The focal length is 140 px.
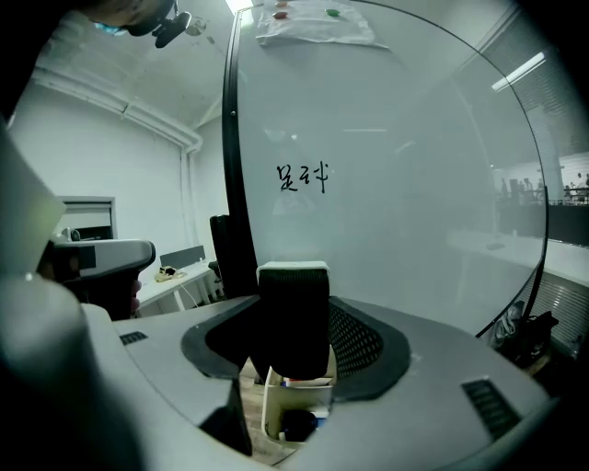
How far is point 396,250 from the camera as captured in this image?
11.9 cm

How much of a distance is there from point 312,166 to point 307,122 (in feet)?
0.156

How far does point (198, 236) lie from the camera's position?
2.289m

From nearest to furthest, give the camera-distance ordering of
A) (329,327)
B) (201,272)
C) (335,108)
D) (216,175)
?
(329,327) → (335,108) → (201,272) → (216,175)

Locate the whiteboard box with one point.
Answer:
(276, 409)

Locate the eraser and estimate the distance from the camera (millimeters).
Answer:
(292, 316), 90 millimeters

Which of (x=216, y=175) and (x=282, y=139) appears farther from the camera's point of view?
(x=216, y=175)

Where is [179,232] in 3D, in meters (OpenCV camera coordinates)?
(-1.930, -0.011, 1.954)

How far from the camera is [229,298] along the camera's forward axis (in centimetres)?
13.4

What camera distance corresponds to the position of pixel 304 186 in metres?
0.123

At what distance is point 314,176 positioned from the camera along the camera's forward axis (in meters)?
0.121

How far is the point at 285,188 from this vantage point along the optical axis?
0.124m

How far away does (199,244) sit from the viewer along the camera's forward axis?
2.279m

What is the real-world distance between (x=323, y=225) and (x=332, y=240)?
0.64 inches

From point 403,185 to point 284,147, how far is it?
0.402 ft

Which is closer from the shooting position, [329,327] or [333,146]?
[329,327]

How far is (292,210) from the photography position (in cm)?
12.6

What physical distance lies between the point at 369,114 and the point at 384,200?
93 millimetres

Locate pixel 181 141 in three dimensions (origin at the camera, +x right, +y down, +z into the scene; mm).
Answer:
(-2033, -1664, 1841)
